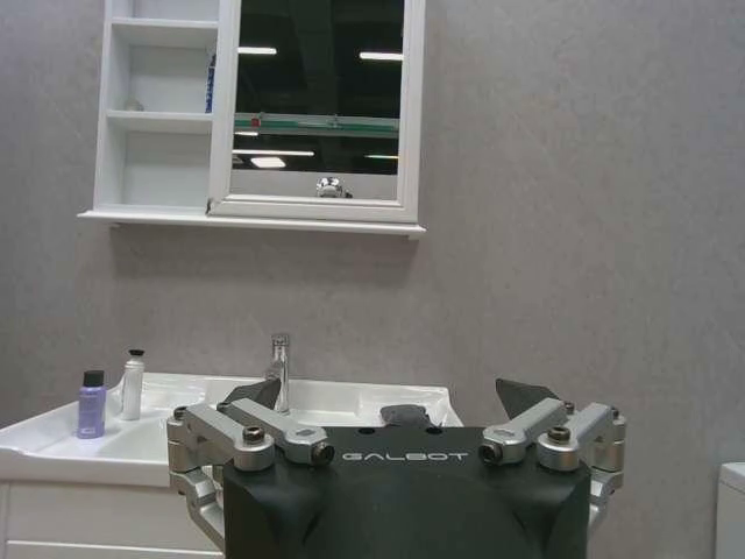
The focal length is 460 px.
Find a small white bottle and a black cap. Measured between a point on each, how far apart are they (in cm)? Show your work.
Small white bottle: at (135, 366), depth: about 91.4 cm
Black cap: at (94, 377), depth: about 81.3 cm
Offset in the image plane: about 2.3 cm
Depth offset = 91.4 - 81.3 = 10.1 cm
Straight-line distance = sqrt(offset in the image plane^2 + depth offset^2) = sqrt(2.3^2 + 10.1^2) = 10.4 cm
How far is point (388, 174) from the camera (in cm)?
100.9
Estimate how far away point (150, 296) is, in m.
1.089
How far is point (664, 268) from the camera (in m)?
1.060
